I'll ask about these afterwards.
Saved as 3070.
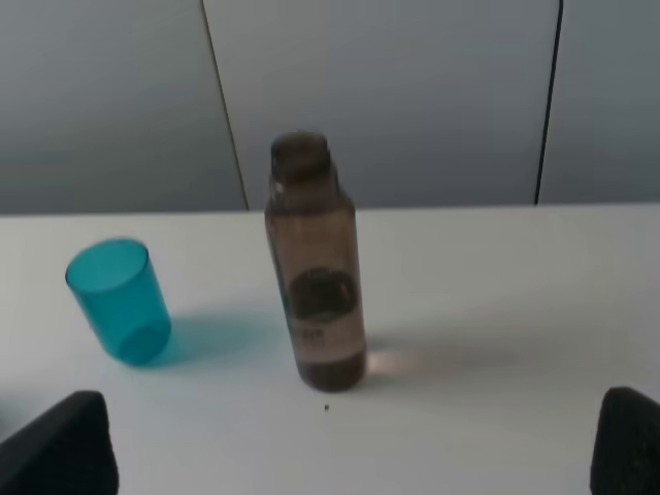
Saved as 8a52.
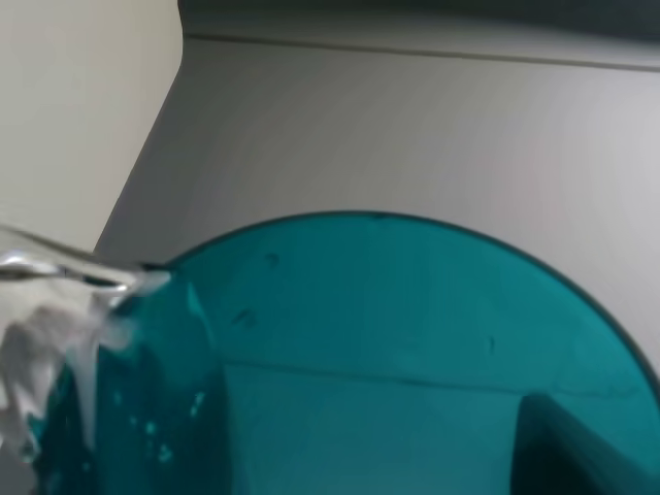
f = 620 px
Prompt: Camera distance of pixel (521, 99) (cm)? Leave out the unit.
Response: 63.1

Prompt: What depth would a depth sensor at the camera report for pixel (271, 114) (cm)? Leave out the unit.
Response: 61.1

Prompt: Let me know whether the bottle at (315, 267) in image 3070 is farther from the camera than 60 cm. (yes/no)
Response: No.

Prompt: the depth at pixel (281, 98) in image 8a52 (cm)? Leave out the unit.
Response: 62.2

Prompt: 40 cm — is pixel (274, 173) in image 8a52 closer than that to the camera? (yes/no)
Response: No.

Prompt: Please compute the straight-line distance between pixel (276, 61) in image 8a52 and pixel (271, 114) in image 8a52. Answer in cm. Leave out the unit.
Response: 7.2

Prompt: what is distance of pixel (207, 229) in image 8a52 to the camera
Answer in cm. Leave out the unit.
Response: 53.7

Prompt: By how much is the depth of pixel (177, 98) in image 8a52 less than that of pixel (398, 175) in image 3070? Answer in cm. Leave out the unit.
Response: 20.9

